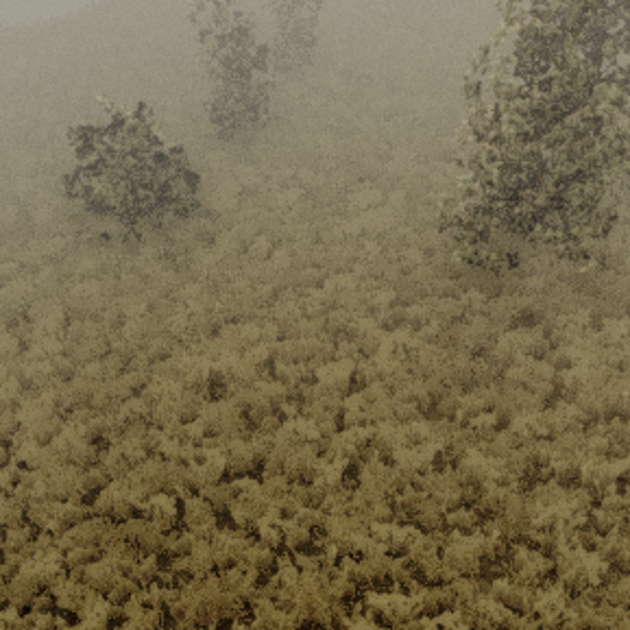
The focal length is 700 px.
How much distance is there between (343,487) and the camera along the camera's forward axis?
10.2m

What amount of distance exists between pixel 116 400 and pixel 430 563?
20.0 feet

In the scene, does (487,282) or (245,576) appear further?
(487,282)

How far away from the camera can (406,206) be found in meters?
16.6

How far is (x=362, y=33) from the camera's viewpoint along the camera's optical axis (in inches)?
1244

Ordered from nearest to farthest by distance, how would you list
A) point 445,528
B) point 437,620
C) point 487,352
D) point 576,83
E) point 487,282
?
point 437,620
point 445,528
point 576,83
point 487,352
point 487,282

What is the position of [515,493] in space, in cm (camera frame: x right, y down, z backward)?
(277, 254, -974)

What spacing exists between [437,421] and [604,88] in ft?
18.3

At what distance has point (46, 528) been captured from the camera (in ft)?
31.9

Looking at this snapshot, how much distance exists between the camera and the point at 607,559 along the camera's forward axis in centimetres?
875

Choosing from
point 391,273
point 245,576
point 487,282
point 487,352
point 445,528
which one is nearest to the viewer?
point 245,576

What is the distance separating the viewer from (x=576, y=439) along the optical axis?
1021 centimetres

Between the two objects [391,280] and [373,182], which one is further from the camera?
[373,182]

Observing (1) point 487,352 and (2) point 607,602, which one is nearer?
(2) point 607,602

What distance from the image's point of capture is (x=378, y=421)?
10574 millimetres

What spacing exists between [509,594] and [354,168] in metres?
12.9

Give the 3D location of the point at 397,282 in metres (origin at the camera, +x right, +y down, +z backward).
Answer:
(1.58, -0.51, -14.46)

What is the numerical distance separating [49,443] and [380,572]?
20.5ft

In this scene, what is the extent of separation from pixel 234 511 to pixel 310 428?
71.6 inches

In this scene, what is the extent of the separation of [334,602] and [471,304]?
7.02 meters

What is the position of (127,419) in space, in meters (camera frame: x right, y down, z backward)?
(-3.33, 1.89, -11.97)
